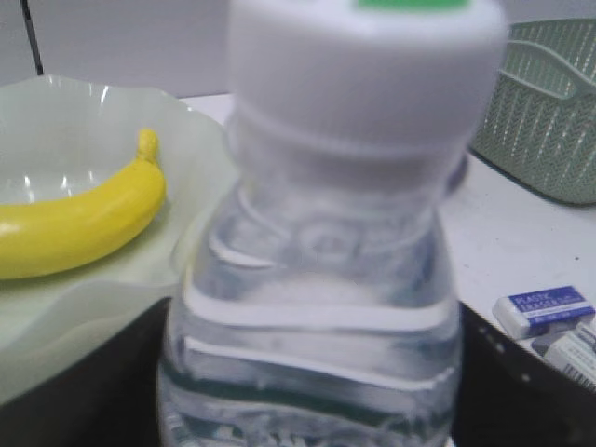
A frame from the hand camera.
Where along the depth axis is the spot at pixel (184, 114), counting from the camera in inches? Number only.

11.4

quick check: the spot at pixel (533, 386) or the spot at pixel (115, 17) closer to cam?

spot at pixel (533, 386)

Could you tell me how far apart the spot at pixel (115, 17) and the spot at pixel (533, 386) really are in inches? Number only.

15.5

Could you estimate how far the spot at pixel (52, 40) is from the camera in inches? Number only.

14.3

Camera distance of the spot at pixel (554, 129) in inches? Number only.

12.2

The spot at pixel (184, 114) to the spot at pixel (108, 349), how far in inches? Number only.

8.7

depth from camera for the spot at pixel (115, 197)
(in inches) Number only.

9.6

